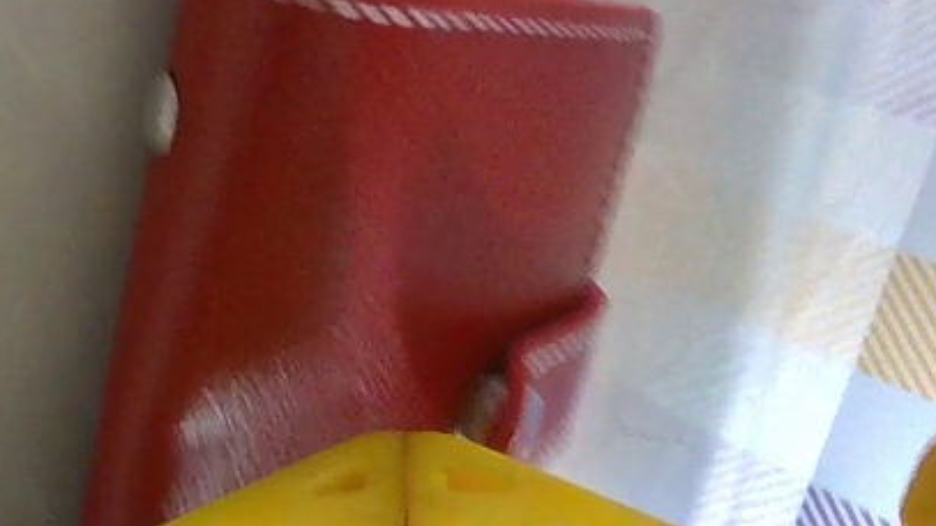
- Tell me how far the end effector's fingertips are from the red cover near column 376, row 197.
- Approximately 1.3 in.
